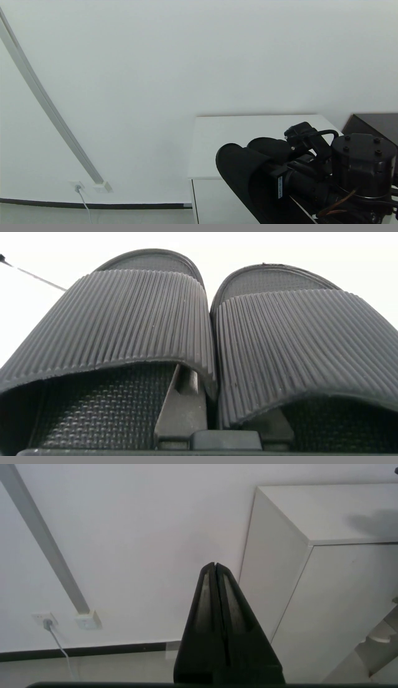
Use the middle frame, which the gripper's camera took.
Which is closer: pixel [207, 274], pixel [173, 245]? Format: JSON
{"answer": "pixel [207, 274]"}

how far pixel [192, 255] from pixel [280, 261]
Answer in cm. Format: JSON
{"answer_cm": 15.6}

Please tell me the depth of pixel [178, 247] as seen from the camera. Answer in cm. Format: JSON
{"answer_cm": 37.6}

Pixel [280, 261] is how far from the camera in cm? Format: JSON
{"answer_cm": 34.9}

